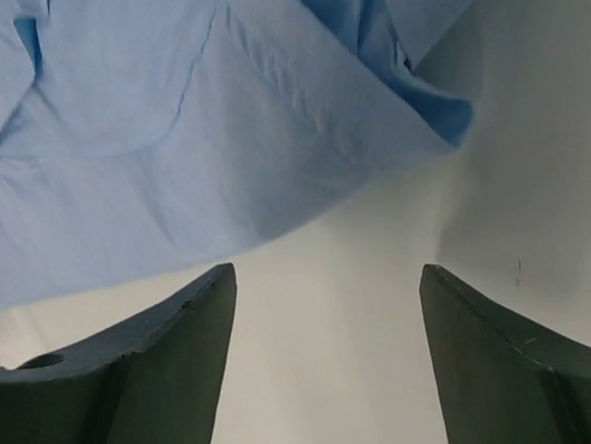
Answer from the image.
(1) If I'm looking through this camera, how far away is the surface at (326, 364)?
Solution: 9 inches
(2) How far is the surface at (321, 423) from where the picture was taken?
Solution: 10 inches
(3) which one is more distant the surface at (458, 196) or the surface at (540, 35)
Solution: The surface at (458, 196)
(4) Estimate the true distance between the surface at (458, 196) and the surface at (321, 423).
Solution: 7 inches
(5) Compute the norm of the vector from the surface at (541, 262) to the surface at (540, 35).
Solution: 3 inches
(6) The surface at (541, 262) further away than the surface at (420, 1)? Answer yes or no.
Solution: Yes
(7) So how far away from us is the surface at (321, 408) in this picture?
Solution: 10 inches
